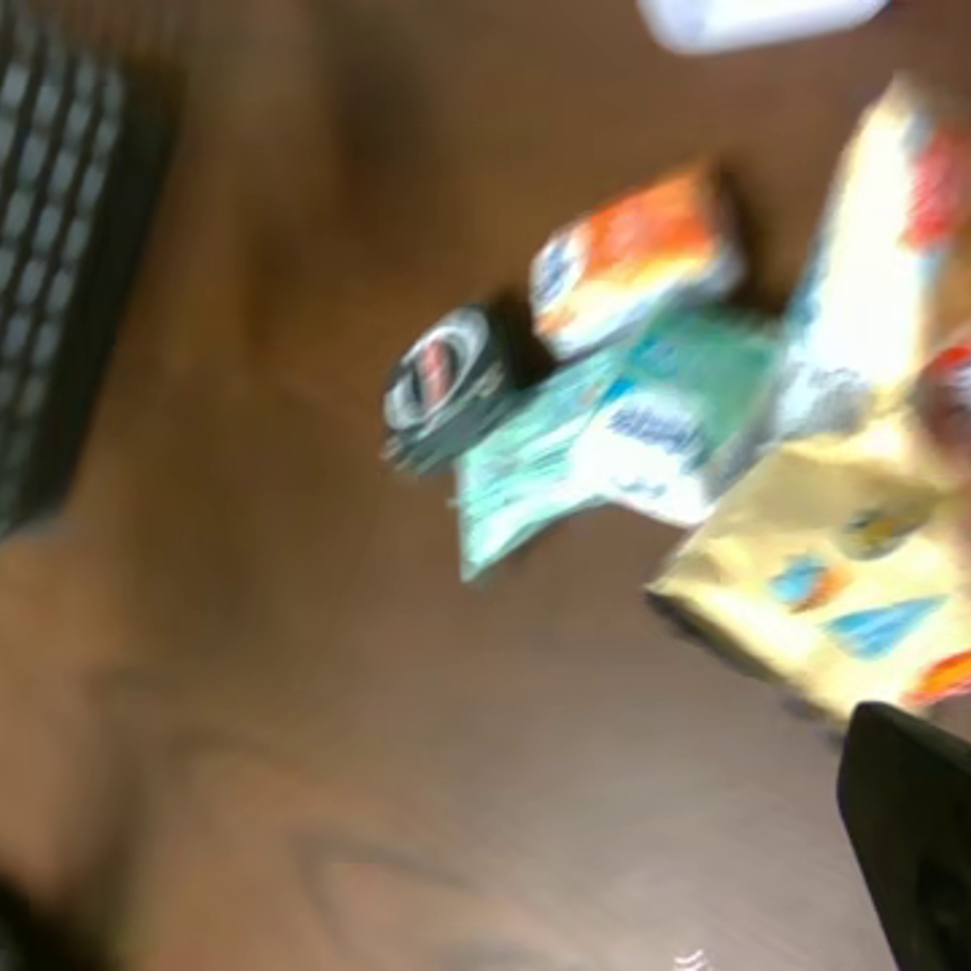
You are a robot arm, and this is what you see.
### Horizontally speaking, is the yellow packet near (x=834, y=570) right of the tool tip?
Yes.

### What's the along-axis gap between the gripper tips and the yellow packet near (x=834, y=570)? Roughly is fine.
13 cm.

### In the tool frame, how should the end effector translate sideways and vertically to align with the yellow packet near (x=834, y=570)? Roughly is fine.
Right by 12 cm, down by 5 cm.

